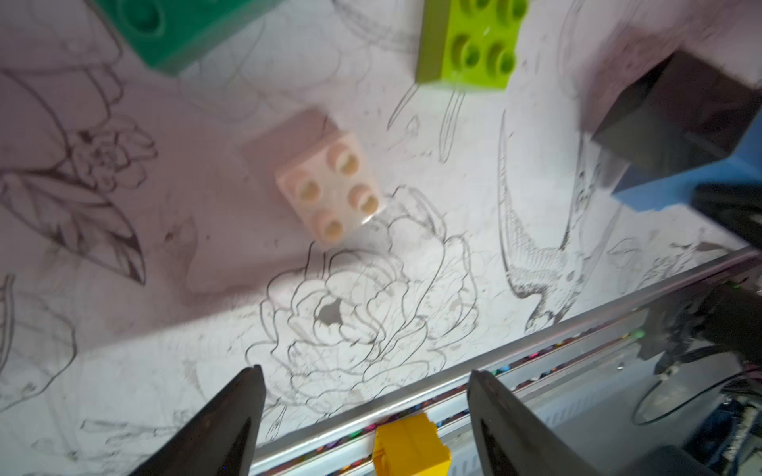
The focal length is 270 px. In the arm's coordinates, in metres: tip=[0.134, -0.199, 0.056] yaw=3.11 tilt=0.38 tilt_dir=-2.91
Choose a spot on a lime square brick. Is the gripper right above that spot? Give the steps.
Lime square brick: pixel (469, 37)
Where the gripper would land: (335, 304)
Gap right in the image ≈ 0.050 m
Gap up in the image ≈ 0.109 m
Image right, in the arm's axes = (cos(yaw), sin(yaw)) = (cos(3.11), sin(3.11)) = (-1.000, 0.032)
Image up, in the arm's axes = (-sin(yaw), cos(yaw)) = (-0.032, -1.000)
Move = gap right · image right + gap up · image up = 0.050 · (-1.000, 0.032) + 0.109 · (-0.032, -1.000) = (-0.053, -0.107) m
New position = tip + move = (0.134, -0.199) + (-0.053, -0.107) = (0.081, -0.306) m
Distance to move = √((-0.053)² + (-0.107)²) = 0.119 m
Lined up (within 0.02 m)? 0.119 ≥ 0.02, so no
